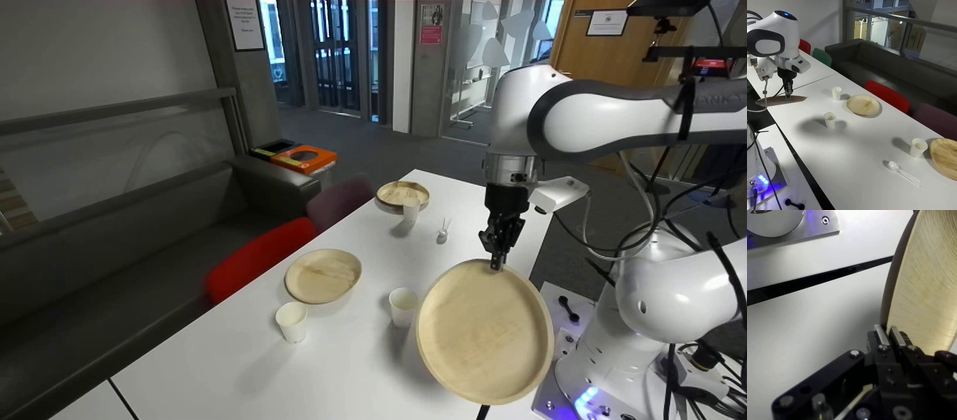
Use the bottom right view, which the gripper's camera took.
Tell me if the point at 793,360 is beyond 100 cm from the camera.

No

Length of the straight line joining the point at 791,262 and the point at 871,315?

Roughly 22.5 cm

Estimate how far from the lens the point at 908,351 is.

Roughly 12.5 cm

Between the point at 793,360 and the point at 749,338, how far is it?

Roughly 11.5 cm

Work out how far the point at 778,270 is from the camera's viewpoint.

Roughly 43.1 cm

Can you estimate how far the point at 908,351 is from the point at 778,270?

Roughly 38.3 cm

